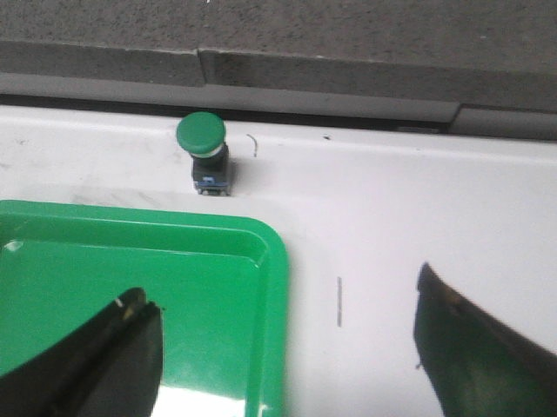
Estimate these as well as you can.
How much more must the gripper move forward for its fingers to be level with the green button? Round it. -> Looking down the gripper's axis, the fingertips are behind the green button by 22 centimetres.
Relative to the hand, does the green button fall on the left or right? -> The lateral correction needed for the green button is to the left.
